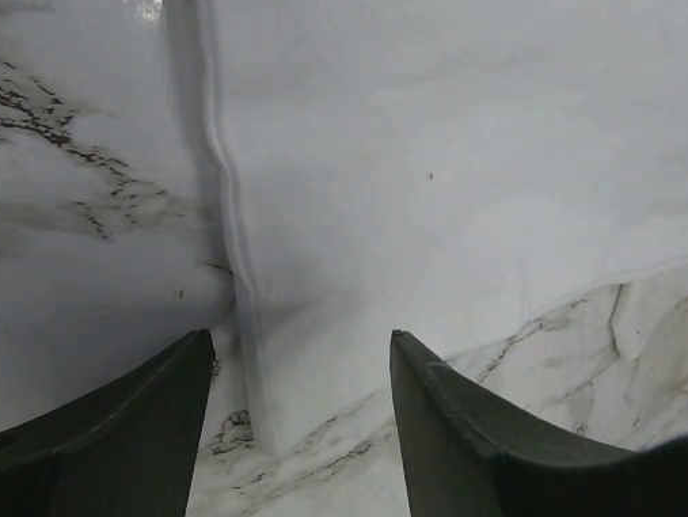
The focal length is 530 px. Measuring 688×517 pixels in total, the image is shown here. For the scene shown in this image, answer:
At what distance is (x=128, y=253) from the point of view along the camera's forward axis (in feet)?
0.425

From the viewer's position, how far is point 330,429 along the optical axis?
19.3cm

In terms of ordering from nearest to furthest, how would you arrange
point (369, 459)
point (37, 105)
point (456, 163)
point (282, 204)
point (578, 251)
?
1. point (37, 105)
2. point (282, 204)
3. point (456, 163)
4. point (369, 459)
5. point (578, 251)

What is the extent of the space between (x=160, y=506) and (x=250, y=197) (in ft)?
0.256

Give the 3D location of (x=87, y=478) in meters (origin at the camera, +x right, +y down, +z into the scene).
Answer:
(-0.035, 0.030, 0.069)

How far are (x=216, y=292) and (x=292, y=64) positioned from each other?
6.4 cm

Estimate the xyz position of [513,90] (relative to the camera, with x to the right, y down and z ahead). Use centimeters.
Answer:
(5.6, -5.6, 18.1)

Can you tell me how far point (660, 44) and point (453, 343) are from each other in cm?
13.9

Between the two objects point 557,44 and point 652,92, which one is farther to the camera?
point 652,92

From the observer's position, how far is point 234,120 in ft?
0.434

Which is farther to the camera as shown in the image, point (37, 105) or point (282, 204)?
point (282, 204)

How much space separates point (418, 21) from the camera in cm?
15.2

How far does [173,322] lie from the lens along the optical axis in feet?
0.469

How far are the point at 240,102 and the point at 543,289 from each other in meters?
0.162

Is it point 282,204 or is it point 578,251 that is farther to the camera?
point 578,251

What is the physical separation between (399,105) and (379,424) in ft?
0.396

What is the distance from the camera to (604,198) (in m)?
0.234

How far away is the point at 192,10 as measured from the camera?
0.390 ft

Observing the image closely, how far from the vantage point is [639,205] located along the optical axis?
25.3 centimetres

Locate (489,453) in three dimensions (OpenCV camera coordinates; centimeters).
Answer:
(1.8, 2.5, 6.7)

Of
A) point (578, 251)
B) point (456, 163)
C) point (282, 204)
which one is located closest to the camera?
point (282, 204)

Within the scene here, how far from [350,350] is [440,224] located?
53 millimetres

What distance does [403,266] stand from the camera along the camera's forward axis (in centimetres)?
18.2
